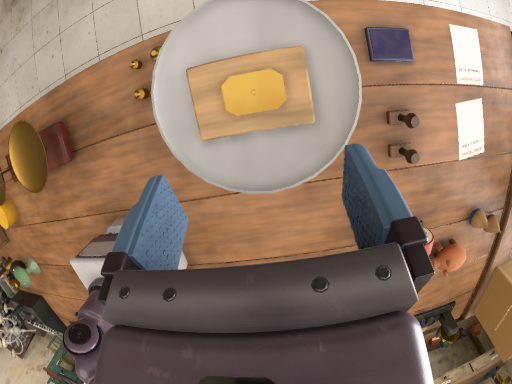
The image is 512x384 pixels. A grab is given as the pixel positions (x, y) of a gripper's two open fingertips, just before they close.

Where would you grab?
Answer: [[471, 231], [487, 210]]

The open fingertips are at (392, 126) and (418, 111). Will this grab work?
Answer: Yes

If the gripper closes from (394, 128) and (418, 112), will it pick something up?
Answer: Yes

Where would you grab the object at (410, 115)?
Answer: [[403, 131], [408, 106]]

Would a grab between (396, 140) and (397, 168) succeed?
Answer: No

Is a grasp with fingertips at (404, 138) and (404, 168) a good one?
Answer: Yes

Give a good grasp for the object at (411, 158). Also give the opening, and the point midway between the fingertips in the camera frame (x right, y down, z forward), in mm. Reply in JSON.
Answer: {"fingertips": [[406, 166], [407, 139]], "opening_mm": 57, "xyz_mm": [298, -76, 412]}

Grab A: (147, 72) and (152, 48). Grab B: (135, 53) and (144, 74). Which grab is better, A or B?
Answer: B

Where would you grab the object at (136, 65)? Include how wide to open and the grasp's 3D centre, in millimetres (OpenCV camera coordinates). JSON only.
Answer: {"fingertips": [[137, 53], [139, 76]], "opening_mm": 48, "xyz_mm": [-240, -259, 408]}

